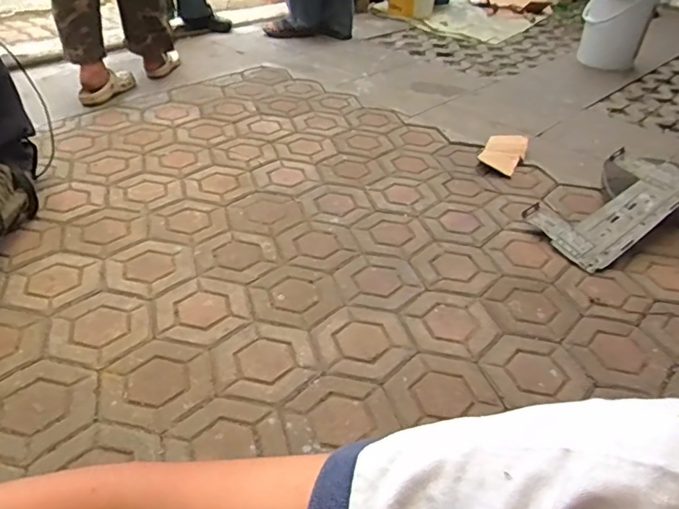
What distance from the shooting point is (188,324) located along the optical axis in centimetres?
113.3

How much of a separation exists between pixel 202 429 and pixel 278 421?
5.03 inches

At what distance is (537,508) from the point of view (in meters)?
0.177

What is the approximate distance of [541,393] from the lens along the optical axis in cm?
101.2

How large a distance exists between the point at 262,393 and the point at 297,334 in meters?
0.163

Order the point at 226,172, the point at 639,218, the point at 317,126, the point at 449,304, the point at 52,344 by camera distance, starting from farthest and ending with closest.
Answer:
the point at 317,126
the point at 226,172
the point at 639,218
the point at 449,304
the point at 52,344

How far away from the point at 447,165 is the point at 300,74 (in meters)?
0.964

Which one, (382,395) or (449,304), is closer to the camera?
(382,395)

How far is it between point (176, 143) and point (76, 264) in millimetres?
652

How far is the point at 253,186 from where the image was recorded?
5.239ft

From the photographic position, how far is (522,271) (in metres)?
1.321

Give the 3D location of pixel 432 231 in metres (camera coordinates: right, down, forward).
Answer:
(0.247, -0.061, 1.445)

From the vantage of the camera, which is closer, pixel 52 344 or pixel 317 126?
pixel 52 344

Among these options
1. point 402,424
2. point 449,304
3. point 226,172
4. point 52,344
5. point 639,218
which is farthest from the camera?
point 226,172

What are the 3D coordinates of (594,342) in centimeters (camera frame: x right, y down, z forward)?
(53.3, 18.3, 112.1)

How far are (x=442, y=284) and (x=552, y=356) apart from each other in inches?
11.51

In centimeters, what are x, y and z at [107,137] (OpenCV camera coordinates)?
(-76.3, -38.7, 181.8)

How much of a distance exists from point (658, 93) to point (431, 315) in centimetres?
187.5

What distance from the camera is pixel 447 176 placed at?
169.9 centimetres

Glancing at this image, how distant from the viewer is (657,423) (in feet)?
0.606

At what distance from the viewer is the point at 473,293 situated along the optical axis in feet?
4.075

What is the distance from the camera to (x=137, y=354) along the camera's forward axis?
3.491 feet

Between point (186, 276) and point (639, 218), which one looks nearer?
point (186, 276)
